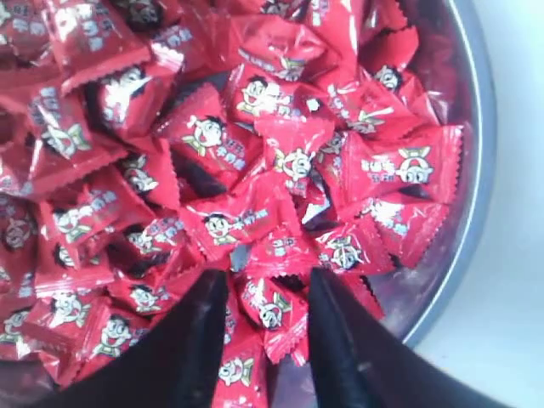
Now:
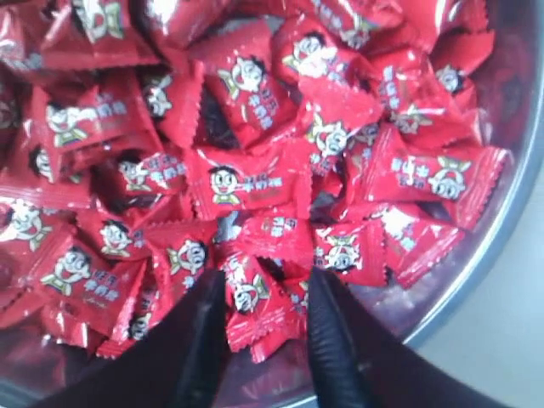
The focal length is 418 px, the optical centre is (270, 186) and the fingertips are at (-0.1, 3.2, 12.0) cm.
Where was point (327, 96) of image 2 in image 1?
[281, 131]
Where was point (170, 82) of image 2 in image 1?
[144, 161]
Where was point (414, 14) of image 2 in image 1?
[332, 41]
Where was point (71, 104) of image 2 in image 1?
[71, 206]
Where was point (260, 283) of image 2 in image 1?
[279, 299]
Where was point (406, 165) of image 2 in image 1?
[373, 164]
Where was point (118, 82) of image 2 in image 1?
[103, 176]
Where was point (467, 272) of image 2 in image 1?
[461, 241]
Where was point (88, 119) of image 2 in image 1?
[87, 215]
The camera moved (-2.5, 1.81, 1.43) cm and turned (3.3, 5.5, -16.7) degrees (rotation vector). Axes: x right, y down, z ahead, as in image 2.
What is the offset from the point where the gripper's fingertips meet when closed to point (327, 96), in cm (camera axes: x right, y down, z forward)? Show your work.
Same point in image 1: (281, 131)
Lens distortion: small
Corrected for the turn = (281, 131) rotated by (-3.3, -5.5, 16.7) degrees = (253, 155)
Parallax in x = 253 - 327 = -74 px
Pixels from centre = 253 - 270 = -17 px
Depth = (focal length * move right - pixels from centre * move ahead) / parallax = (418 * (-2.5) - (-17) * 1.43) / (-74) = (-1045 - (-24.31)) / (-74) = -1020.69 / (-74) = 13.8 cm
Right of the camera = (x - centre x) * depth / focal length = (327 - 270) * 13.8 / 418 = 1.9 cm
Down from the camera = (y - centre y) * depth / focal length = (96 - 186) * 13.8 / 418 = -3.0 cm
Offset = (right, down, depth) - fingertips = (1.9, -3.0, 13.8) - (-0.1, 3.2, 12.0) = (2.0, -6.2, 1.8) cm
Would closing now pinch that exact spot? no
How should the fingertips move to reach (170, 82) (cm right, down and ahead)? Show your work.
Same point in image 1: (144, 161)
Lens distortion: small
Corrected for the turn = (144, 161) rotated by (-3.3, -5.5, 16.7) degrees = (110, 142)
Parallax in x = 110 - 170 = -60 px
Pixels from centre = 110 - 270 = -160 px
Depth = (focal length * move right - pixels from centre * move ahead) / parallax = (418 * (-2.5) - (-160) * 1.43) / (-60) = (-1045 - (-228.8)) / (-60) = -816.2 / (-60) = 13.6 cm
Right of the camera = (x - centre x) * depth / focal length = (170 - 270) * 13.6 / 418 = -3.3 cm
Down from the camera = (y - centre y) * depth / focal length = (82 - 186) * 13.6 / 418 = -3.4 cm
Offset = (right, down, depth) - fingertips = (-3.3, -3.4, 13.6) - (-0.1, 3.2, 12.0) = (-3.2, -6.6, 1.6) cm
Would closing now pinch that exact spot? no
